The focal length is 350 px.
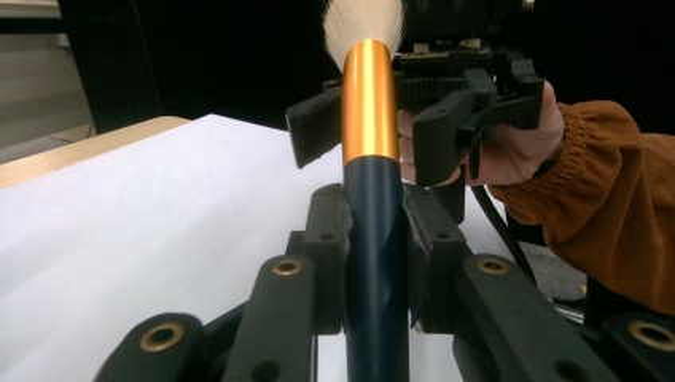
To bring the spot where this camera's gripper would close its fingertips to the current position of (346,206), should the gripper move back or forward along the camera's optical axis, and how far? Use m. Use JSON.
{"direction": "back", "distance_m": 0.028}

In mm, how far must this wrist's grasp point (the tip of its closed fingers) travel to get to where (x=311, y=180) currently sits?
332

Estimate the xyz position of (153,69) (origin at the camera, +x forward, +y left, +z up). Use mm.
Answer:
(1333, 716, 474)

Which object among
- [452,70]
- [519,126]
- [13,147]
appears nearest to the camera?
[519,126]

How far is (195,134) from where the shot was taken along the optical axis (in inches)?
20.85

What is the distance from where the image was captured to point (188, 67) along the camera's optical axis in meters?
1.256

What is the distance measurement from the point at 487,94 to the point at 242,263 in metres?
0.233

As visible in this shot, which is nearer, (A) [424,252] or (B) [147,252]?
(A) [424,252]

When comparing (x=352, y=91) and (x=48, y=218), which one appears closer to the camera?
(x=352, y=91)

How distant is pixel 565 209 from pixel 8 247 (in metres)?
0.429

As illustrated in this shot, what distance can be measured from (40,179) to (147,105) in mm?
1144

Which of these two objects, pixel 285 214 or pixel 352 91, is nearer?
pixel 352 91

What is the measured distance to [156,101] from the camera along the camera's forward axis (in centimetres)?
139.1

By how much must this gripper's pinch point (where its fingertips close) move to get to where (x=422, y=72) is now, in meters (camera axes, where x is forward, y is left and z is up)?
(0.084, -0.039, 0.075)

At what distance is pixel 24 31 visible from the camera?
3.121 ft

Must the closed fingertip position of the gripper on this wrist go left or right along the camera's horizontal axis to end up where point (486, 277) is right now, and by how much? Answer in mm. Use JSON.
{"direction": "right", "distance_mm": 17}

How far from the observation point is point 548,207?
256 mm

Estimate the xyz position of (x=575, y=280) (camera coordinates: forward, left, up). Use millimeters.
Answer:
(1475, -1022, -387)

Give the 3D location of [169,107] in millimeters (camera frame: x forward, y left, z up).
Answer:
(1391, 681, 339)

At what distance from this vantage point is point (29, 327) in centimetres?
21.5

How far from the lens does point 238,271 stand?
28.2 centimetres

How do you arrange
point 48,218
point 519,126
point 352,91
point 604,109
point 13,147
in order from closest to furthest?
point 352,91
point 519,126
point 604,109
point 48,218
point 13,147

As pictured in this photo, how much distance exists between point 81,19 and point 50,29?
9.6cm

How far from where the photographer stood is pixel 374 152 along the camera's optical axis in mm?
87

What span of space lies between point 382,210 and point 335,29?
2.48 inches

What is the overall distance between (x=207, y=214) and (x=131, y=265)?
9.0 centimetres

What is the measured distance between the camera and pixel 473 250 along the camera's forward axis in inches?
13.72
